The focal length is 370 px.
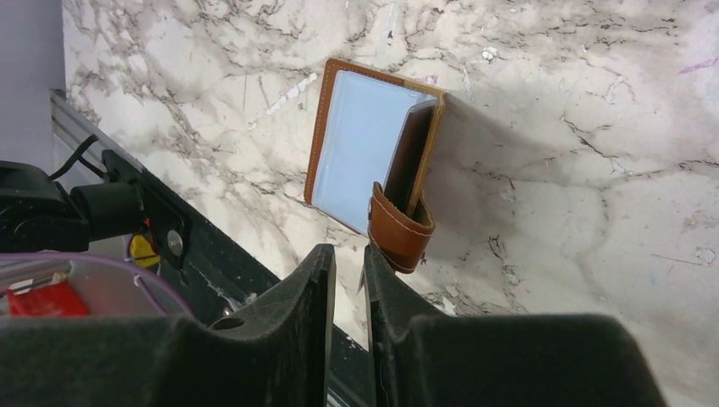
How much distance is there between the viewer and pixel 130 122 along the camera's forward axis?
1.407 feet

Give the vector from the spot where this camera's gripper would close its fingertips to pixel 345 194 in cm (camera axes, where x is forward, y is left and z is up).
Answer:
(9.2, 0.5, 2.6)

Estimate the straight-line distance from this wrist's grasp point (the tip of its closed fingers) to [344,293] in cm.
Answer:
13.7

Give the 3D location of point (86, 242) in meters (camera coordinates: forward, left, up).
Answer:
(0.375, 0.284, -0.038)

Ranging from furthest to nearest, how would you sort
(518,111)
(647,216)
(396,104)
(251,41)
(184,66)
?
(184,66) → (251,41) → (396,104) → (518,111) → (647,216)

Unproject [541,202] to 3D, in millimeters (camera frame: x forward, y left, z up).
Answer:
(185, -91, 2)

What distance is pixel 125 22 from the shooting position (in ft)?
1.292

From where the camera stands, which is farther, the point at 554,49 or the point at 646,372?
the point at 554,49

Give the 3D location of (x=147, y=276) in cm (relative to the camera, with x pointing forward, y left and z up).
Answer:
(44.1, 25.9, -8.6)

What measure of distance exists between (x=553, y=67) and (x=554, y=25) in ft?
0.060

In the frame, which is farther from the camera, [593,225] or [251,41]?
[251,41]

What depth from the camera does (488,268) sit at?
0.208 meters

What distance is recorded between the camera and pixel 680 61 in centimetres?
14.6

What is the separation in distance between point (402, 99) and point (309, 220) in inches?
4.83

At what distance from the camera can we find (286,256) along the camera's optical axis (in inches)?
12.15

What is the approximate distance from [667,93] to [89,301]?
79.9 centimetres

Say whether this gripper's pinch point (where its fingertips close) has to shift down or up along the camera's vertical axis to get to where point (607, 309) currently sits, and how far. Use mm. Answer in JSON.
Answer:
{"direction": "down", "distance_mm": 31}

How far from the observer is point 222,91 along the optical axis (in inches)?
12.55

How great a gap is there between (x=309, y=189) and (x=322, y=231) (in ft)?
0.114

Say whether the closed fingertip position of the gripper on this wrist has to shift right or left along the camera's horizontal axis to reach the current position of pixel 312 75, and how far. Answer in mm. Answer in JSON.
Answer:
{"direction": "left", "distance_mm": 29}

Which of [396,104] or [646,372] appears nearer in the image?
[646,372]

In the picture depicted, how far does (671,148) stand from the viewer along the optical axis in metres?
0.152

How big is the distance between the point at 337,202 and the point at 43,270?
70.6 cm

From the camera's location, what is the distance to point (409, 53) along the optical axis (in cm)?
21.2

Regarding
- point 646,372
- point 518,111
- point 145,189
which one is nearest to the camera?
point 646,372

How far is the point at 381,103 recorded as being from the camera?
21.6 centimetres
